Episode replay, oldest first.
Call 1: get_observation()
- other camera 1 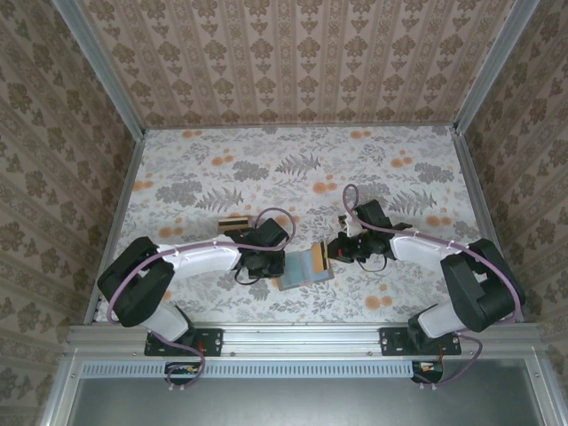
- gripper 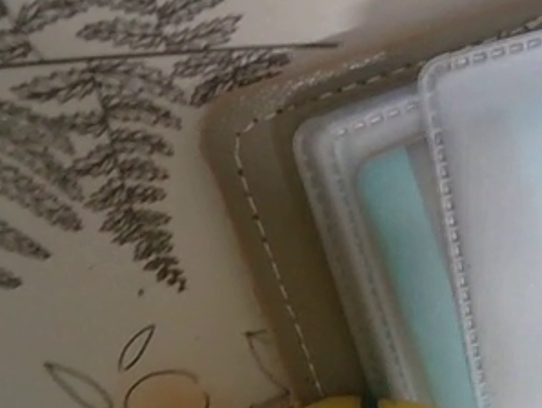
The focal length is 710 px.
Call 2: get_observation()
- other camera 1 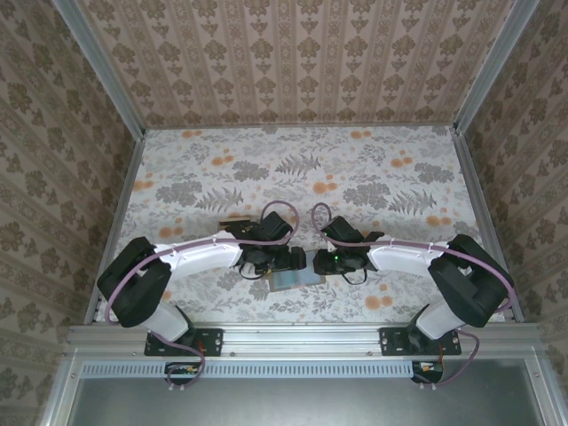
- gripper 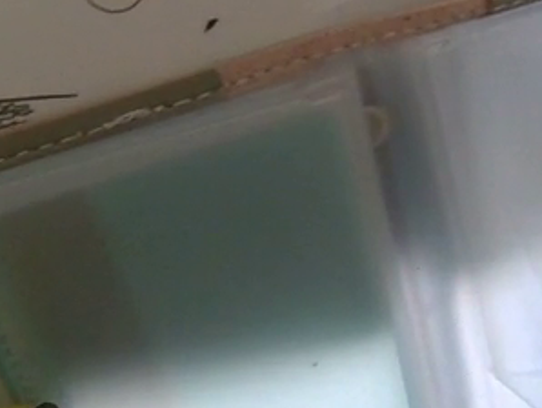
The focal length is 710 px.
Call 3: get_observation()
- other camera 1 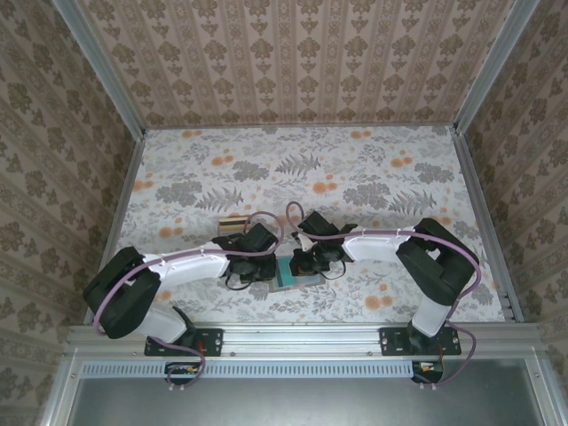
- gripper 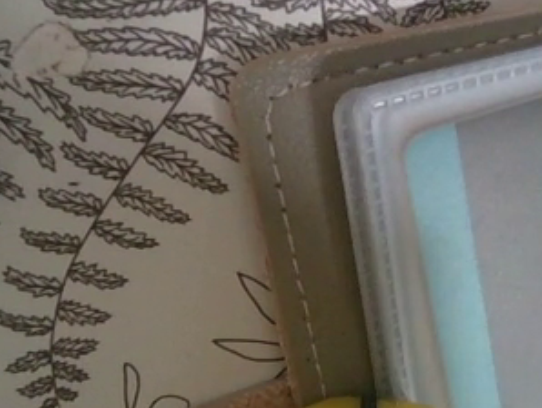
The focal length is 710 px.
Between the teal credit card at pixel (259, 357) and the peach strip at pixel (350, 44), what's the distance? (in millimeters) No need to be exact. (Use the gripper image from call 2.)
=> 49 mm
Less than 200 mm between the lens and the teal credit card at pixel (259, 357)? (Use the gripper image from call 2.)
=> yes
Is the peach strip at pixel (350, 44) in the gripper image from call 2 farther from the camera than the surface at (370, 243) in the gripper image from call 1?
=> yes
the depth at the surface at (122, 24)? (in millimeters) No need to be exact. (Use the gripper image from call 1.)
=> 78 mm
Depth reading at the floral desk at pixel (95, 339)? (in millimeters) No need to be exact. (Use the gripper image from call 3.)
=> 88 mm
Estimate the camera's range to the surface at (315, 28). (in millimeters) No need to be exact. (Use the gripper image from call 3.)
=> 81 mm
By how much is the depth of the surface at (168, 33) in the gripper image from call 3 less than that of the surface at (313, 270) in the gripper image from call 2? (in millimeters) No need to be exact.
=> 28 mm
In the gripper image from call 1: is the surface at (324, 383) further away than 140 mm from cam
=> no
